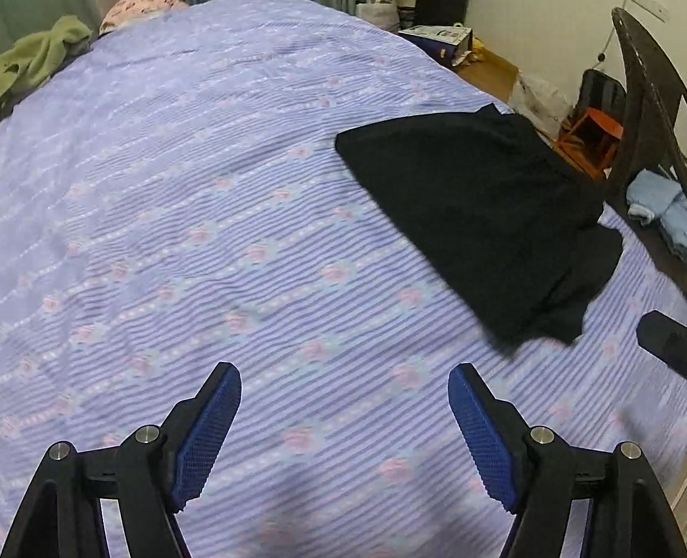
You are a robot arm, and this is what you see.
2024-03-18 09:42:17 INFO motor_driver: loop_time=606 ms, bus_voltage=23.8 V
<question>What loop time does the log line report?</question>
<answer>The log line reports a loop time of 606 ms.</answer>
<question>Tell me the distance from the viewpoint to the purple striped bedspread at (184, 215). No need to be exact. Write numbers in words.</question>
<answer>Thirty centimetres</answer>
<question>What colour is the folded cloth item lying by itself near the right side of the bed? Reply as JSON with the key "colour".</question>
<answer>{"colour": "black"}</answer>
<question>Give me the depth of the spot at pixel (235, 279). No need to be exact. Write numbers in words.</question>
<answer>Twenty-six centimetres</answer>
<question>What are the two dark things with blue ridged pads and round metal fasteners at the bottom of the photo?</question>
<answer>They are the fingers of the gripper.</answer>
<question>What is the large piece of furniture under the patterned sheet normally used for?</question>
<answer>It is a bed, which is normally used for sleeping or resting on.</answer>
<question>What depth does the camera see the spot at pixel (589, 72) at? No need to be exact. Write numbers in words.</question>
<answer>One hundred thirteen centimetres</answer>
